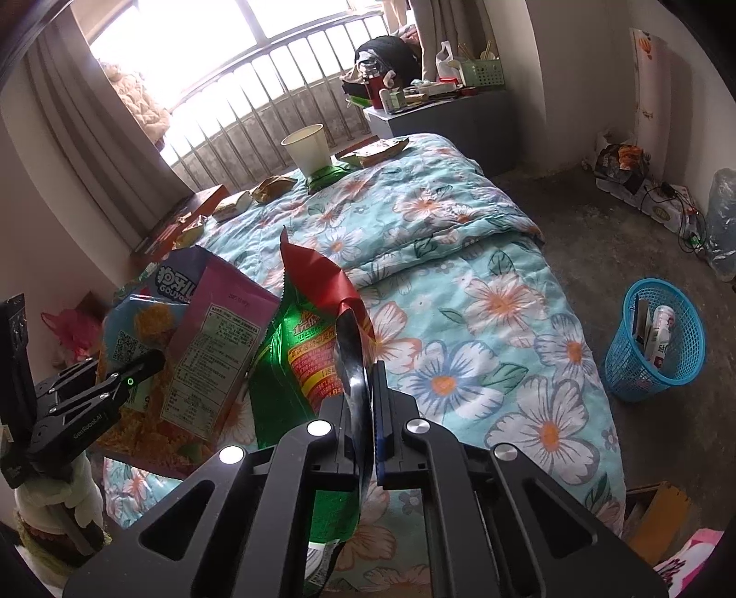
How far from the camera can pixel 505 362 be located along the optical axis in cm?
16.7

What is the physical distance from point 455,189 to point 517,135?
117.4cm

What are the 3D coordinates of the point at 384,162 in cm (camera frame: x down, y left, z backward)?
(-21.2, -2.9, -38.5)

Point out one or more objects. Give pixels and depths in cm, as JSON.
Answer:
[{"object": "green snack bag", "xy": [295, 350], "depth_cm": 16.6}]

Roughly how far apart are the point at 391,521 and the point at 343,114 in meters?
2.438

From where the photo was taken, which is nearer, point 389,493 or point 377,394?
point 377,394

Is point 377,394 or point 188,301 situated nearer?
point 377,394

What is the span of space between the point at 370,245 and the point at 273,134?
7.280ft

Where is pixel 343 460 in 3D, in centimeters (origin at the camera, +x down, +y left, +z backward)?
(4.2, 0.6, -6.8)

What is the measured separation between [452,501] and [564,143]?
1472 mm

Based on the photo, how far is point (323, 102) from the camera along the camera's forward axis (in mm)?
1801

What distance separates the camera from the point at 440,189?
0.301 m

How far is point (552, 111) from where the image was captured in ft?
2.593

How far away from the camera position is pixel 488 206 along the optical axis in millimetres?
260

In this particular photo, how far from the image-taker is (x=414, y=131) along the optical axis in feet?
2.969

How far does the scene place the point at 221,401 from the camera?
21.3 cm

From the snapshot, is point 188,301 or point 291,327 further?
point 188,301

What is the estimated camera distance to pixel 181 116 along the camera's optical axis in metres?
1.522
